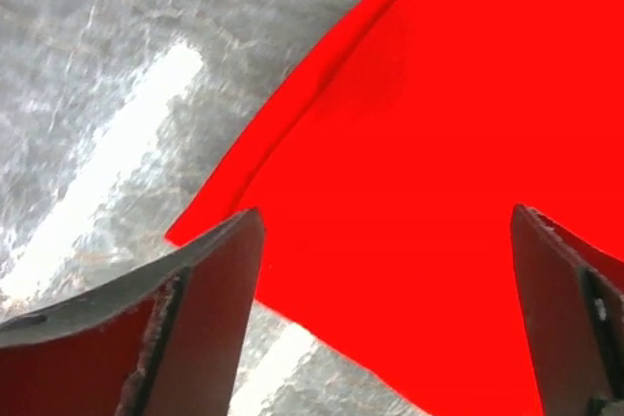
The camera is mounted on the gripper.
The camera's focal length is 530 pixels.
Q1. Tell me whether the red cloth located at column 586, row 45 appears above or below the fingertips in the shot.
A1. above

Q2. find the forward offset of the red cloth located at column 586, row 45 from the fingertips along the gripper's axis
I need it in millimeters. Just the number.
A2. 80

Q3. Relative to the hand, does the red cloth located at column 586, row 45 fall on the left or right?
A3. right

